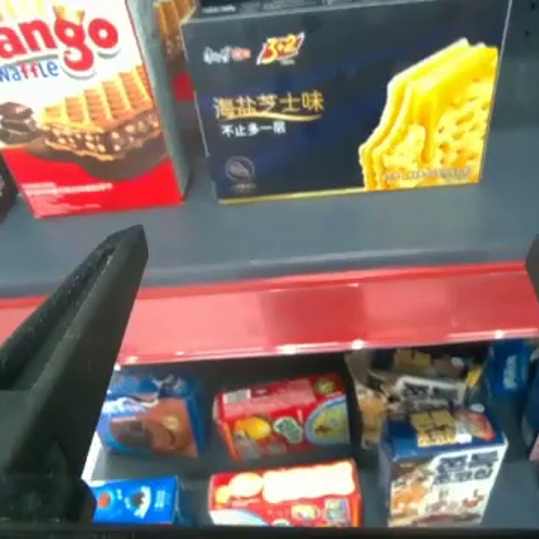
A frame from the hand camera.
Q1. The red wafer box at (279,418) length, in centimeters? Number only.
A1. 15.2

Q2. Quick check: how far is the red edge strip at (442,304) from the red wafer box at (279,418), in centimeters? Number only.
A2. 37.3

Q3. Which has the larger distance to the camera, the red wafer box at (279,418) or the red edge strip?
A3. red wafer box

